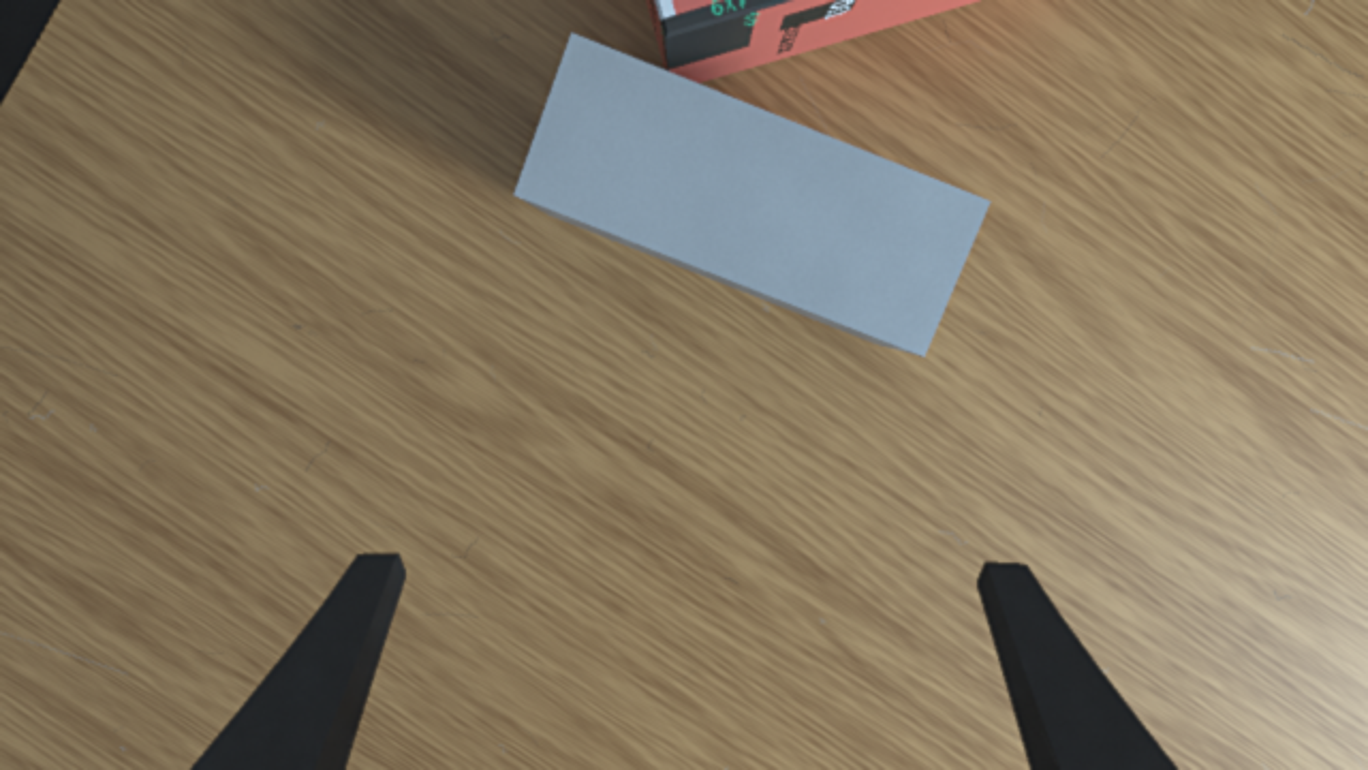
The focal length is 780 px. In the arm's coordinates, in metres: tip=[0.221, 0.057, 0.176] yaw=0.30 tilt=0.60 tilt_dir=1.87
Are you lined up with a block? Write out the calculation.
Block: at (749, 197)
Where the gripper would land if lowered straight down: (690, 451)
Error right in the picture ≈ 0.012 m
Error up in the picture ≈ 0.064 m
Picture right, in the arm's axes = (cos(yaw), sin(yaw)) = (cos(0.30), sin(0.30)) = (0.955, 0.296)
Picture up, in the arm's axes = (-sin(yaw), cos(yaw)) = (-0.296, 0.955)
Move = error right * picture right + error up * picture up = 0.012 * (0.955, 0.296) + 0.064 * (-0.296, 0.955) = (-0.007, 0.065) m
Goal = tip + move = (0.221, 0.057) + (-0.007, 0.065) = (0.214, 0.122) m
Distance to move = sqrt((-0.007)^2 + 0.065^2) = 0.065 m
Lined up (within 0.02 m)? 0.065 >= 0.02, so no
